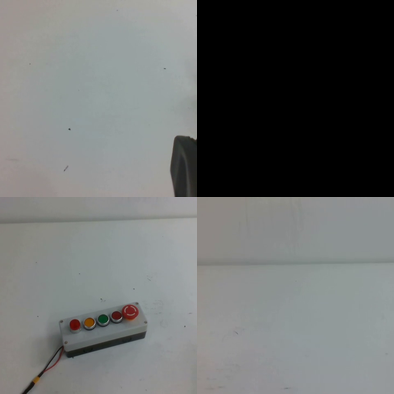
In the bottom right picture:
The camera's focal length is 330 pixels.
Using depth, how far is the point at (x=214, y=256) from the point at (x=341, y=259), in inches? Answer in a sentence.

The distance of the point at (x=214, y=256) from the point at (x=341, y=259) is about 11.0 in.

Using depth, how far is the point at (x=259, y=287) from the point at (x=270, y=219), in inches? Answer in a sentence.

The distance of the point at (x=259, y=287) from the point at (x=270, y=219) is about 6.0 in.

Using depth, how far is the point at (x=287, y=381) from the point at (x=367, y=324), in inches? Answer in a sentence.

The distance of the point at (x=287, y=381) from the point at (x=367, y=324) is about 6.7 in.

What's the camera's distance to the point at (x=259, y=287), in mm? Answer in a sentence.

Looking through the camera, the point at (x=259, y=287) is about 649 mm away.

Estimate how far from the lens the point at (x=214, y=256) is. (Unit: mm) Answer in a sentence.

The point at (x=214, y=256) is at a depth of 737 mm.

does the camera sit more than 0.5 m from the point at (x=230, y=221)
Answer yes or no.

yes

